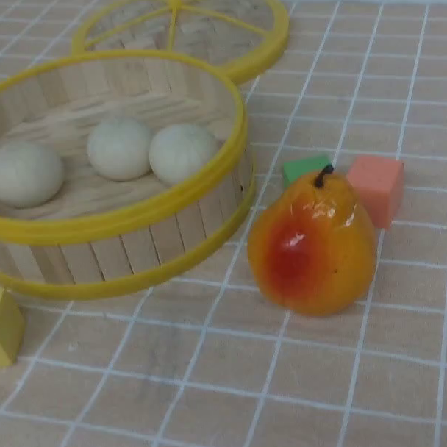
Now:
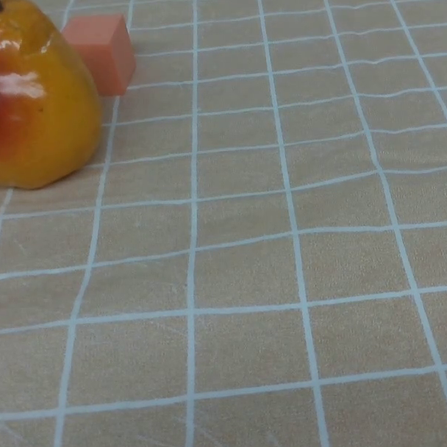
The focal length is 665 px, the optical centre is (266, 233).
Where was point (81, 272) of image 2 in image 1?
[340, 414]
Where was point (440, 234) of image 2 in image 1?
out of view
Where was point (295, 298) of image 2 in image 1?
out of view
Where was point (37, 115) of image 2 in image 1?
[332, 274]
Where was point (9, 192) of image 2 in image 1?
[287, 314]
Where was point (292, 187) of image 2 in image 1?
out of view
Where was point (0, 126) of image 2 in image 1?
[300, 275]
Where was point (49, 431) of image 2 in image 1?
out of view
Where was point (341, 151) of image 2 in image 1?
out of view
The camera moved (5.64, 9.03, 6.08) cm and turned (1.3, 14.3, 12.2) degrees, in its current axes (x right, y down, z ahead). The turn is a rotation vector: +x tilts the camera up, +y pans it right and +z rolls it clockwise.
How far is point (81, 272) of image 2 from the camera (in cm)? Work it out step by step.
In image 1: (340, 414)
Lens distortion: small
With the camera's turn undone = (340, 414) rotated by (-1.3, -14.3, -12.2) degrees = (213, 427)
Shift in y = 427 − 272 = 155 px
Pixels from centre = 427 − 233 = 194 px
Depth = (focal length × move down − pixels from centre × move ahead) / shift = (665 × 9.03 − 194 × 6.08) / 155 = (6004.95 − 1179.52) / 155 = 4825.43 / 155 = 31.1 cm
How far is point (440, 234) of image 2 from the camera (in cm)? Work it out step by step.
In image 1: out of view, so can't triangulate
Depth ≈ 31.1 cm
